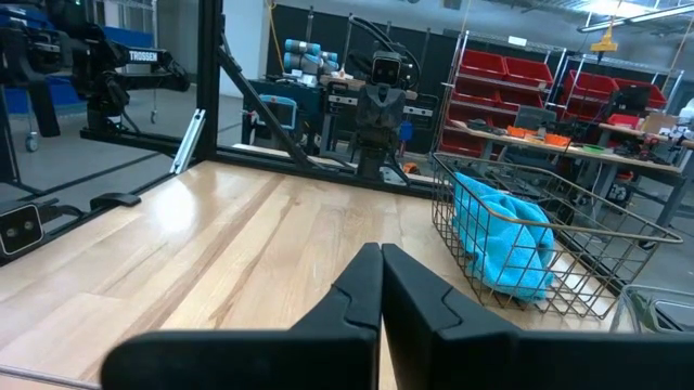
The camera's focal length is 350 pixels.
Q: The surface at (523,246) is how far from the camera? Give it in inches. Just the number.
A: 16.4
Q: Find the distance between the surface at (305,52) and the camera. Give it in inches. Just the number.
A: 98.5
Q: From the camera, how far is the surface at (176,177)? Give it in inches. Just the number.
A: 25.2
